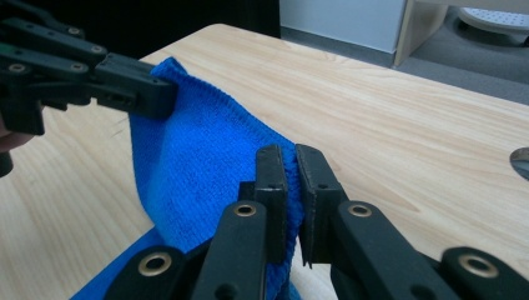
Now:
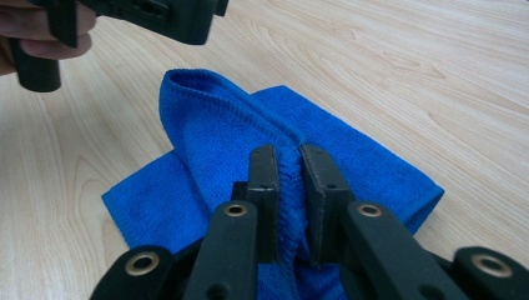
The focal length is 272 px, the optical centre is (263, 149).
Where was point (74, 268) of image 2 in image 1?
out of view
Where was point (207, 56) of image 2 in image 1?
[124, 162]
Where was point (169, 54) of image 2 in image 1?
[86, 162]
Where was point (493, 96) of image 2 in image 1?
[380, 188]
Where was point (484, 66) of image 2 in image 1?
[374, 153]
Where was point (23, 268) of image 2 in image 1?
out of view
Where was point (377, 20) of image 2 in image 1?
[286, 105]
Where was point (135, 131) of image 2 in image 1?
[39, 270]
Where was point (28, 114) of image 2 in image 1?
out of view
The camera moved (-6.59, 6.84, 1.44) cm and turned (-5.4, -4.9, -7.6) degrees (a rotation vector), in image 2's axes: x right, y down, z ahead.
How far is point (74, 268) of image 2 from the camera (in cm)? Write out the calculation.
Match in image 1: out of view, so can't triangulate
Estimated depth: about 16.0 cm
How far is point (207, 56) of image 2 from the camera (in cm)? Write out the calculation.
Match in image 1: (124, 162)
Lens distortion: small
Without the rotation = (124, 162) rotated by (5.4, 4.9, 7.6) degrees = (153, 120)
Parallax in y = 120 - 56 = 64 px
Pixels from centre = 120 - 149 = -29 px
Depth = (focal length * move down - pixels from centre * move ahead) / parallax = (272 * 6.84 - (-29) * 1.44) / 64 = (1860.48 - (-41.76)) / 64 = 1902.24 / 64 = 29.7 cm
